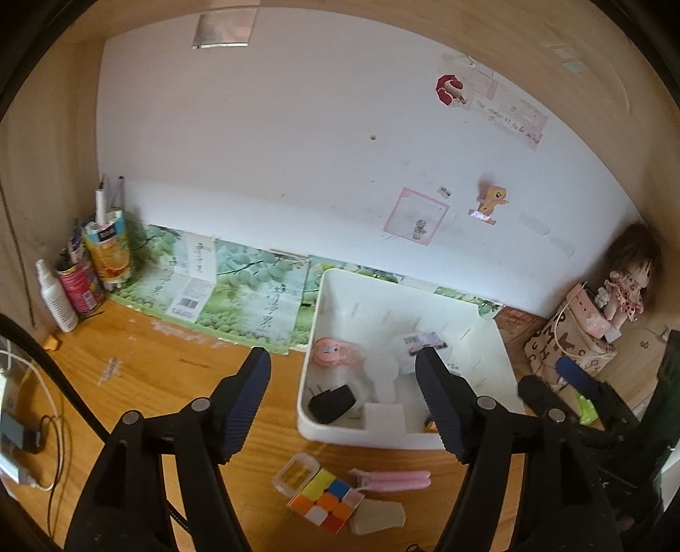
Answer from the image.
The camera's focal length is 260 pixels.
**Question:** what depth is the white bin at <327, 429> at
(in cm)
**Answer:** Looks like 22.0 cm.

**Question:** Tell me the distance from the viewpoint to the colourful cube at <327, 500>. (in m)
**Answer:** The camera is 0.187 m from the colourful cube at <327, 500>.

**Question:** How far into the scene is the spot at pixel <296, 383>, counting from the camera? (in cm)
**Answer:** 33.7 cm.

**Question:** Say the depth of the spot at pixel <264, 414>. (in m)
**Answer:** 0.290 m.

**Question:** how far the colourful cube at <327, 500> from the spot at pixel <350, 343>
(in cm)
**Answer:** About 25.2 cm.

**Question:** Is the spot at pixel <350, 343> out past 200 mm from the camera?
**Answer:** Yep

